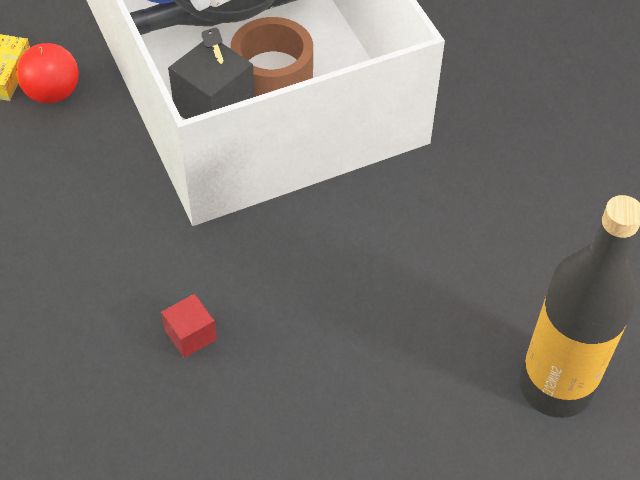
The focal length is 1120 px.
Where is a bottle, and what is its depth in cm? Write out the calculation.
Position in the image: (583, 317)
Opposite edges: (547, 292), (628, 319)
Size in pixels = sqrt((628 - 547)**2 + (319 - 292)**2) = 85 px
Actual size ~ 7.4 cm
Depth = focal length * actual size / size in pixels = 1120 * 7.4 / 85 = 97.5 cm
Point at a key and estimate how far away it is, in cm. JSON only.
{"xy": [213, 41], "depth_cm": 129.4}
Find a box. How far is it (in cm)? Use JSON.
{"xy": [210, 80], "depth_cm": 127.5}
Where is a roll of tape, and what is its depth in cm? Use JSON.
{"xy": [276, 41], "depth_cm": 139.4}
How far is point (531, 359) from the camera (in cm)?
109.1
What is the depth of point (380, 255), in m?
1.237
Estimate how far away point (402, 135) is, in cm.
129.3
